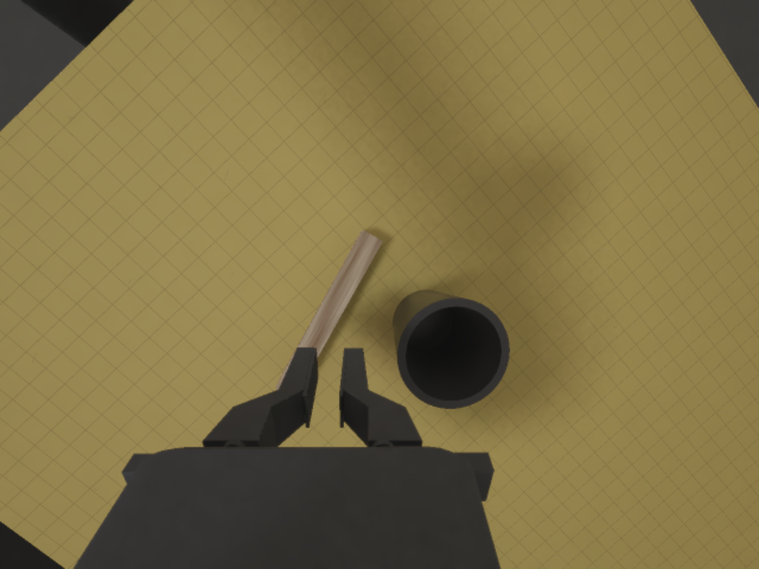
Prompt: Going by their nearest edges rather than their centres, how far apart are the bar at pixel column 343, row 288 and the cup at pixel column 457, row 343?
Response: ~1 in

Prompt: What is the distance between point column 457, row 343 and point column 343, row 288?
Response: ~3 in

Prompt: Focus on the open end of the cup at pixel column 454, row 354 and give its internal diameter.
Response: ~2 in

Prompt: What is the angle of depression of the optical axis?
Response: ~81 deg

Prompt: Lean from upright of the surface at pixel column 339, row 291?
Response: ~89 deg

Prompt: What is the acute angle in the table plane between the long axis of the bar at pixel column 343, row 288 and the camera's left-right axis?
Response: ~60 deg

